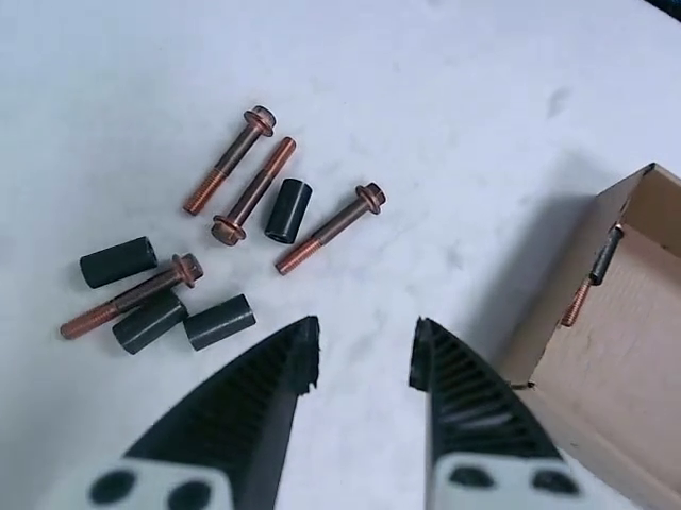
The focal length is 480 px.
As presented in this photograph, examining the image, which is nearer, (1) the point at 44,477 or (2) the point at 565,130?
(1) the point at 44,477

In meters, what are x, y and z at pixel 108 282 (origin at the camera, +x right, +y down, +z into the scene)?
(-0.123, 0.014, 0.247)

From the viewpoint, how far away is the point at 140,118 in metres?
0.274

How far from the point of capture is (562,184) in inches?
12.25

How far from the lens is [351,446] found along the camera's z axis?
0.254 meters

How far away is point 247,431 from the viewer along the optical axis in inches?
3.49

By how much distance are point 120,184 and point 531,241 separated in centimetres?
24.2

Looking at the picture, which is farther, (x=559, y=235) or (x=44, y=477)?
(x=559, y=235)

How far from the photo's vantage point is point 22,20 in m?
0.275

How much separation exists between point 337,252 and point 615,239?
15.6 centimetres

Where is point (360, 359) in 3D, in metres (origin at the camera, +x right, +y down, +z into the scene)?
(0.006, 0.058, 0.264)

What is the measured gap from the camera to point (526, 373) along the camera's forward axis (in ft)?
0.766

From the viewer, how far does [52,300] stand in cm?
24.7

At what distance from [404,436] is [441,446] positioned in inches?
7.37

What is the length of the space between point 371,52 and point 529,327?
19.6cm

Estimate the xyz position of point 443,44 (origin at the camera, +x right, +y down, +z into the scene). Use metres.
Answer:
(0.063, -0.141, 0.321)

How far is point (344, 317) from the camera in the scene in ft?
0.880

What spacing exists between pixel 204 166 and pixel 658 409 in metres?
0.302

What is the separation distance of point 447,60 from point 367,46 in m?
0.054

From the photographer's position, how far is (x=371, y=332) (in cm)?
26.9
